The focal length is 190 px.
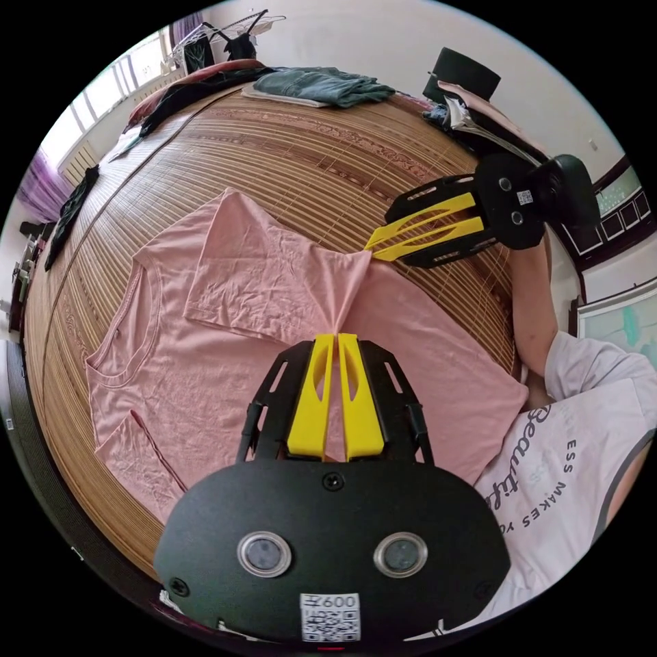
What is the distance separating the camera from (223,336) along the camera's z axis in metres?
0.372

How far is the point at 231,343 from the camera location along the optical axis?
1.222ft

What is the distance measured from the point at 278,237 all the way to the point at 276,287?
0.404ft

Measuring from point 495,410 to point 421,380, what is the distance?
285mm

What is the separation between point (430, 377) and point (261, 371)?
0.363m

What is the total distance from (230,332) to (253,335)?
52mm

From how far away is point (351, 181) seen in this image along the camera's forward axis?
1.403ft

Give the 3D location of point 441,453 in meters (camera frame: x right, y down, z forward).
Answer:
(0.266, 0.292, 0.379)

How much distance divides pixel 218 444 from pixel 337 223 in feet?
1.895

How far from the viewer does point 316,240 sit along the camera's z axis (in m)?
0.411

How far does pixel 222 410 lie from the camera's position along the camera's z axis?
354 mm

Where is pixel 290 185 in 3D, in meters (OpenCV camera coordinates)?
(-0.114, -0.397, 0.418)

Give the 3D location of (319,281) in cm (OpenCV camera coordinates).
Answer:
(-2.9, -10.9, 38.6)

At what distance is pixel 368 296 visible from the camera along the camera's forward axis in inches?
15.66

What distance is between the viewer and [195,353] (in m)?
0.362

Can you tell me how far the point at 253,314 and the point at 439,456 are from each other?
21.49 inches

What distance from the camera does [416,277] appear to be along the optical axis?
422 mm

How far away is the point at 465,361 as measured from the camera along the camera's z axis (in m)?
0.401
